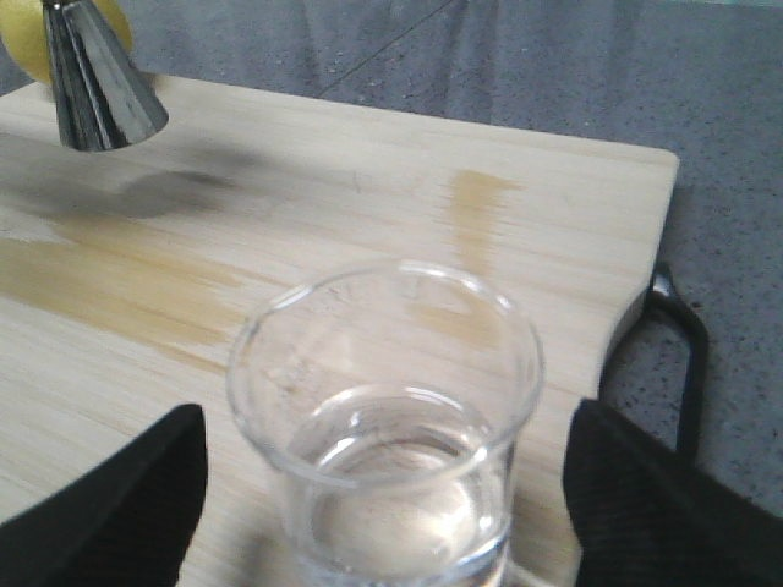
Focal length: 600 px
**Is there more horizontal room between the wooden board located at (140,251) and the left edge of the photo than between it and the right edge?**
no

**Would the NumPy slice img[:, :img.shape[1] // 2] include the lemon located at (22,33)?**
yes

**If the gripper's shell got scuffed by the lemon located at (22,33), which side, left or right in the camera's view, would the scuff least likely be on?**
right

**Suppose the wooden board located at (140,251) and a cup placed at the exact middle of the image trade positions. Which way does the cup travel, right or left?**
left

